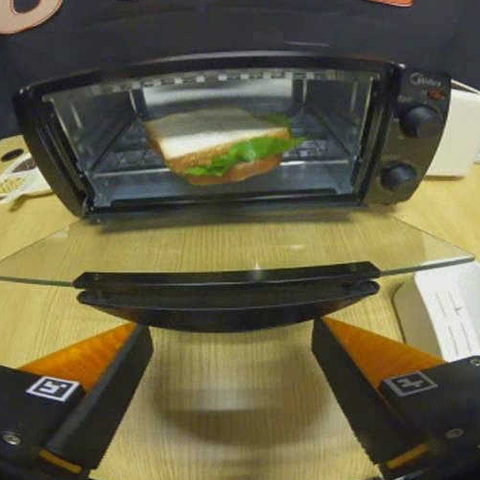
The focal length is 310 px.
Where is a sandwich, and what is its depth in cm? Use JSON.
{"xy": [219, 146], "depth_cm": 26.2}
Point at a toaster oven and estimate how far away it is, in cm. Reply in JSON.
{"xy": [360, 108], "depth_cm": 24.9}
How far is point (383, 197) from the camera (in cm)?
29.4
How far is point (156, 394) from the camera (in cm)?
18.2
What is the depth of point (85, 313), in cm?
23.5
